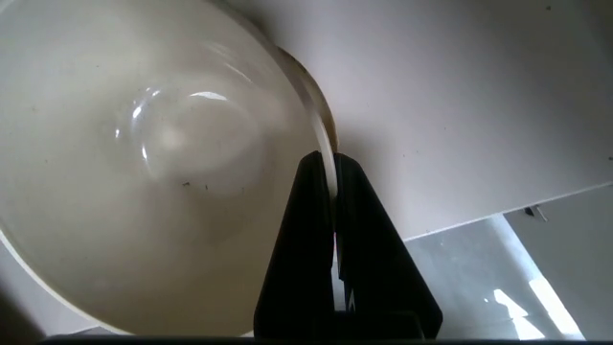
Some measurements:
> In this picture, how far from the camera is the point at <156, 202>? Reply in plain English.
It's roughly 18.1 cm from the lens.
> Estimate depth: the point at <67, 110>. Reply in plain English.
I'd say 15.4 cm.
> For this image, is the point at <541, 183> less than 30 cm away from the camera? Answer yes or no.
Yes.
